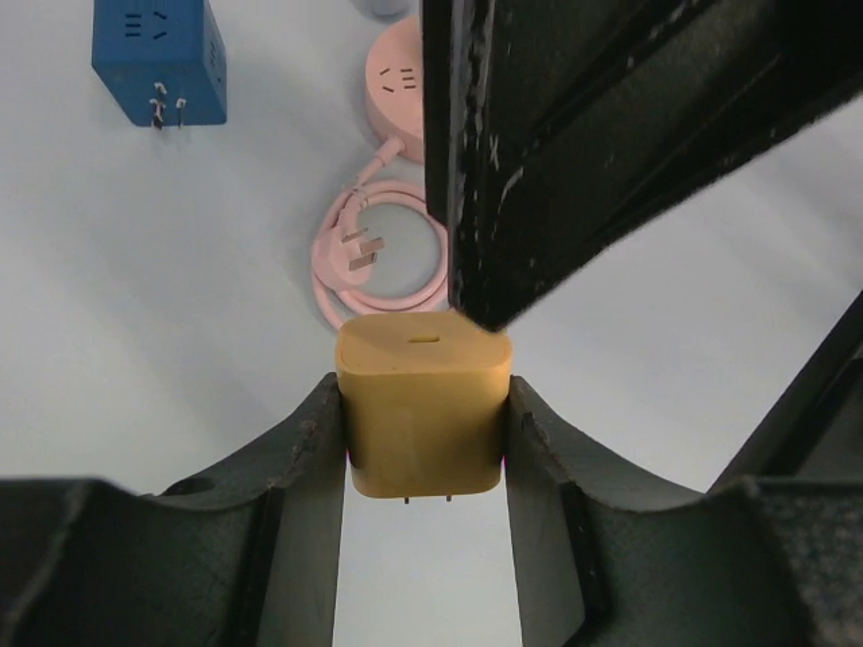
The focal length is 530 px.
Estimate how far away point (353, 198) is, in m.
0.33
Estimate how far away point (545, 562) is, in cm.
9.4
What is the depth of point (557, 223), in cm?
9.0
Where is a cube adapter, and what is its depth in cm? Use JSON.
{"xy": [159, 61], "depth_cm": 29.2}
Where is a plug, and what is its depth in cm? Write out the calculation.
Pixel: (425, 411)
Endpoints: (421, 312), (427, 497)
Span in pixels = sqrt((427 - 421)**2 + (497 - 312)**2) = 185 px
Actual span ~ 4.9 cm
Depth = focal length * actual span / span in pixels = 530 * 4.9 / 185 = 14.0 cm
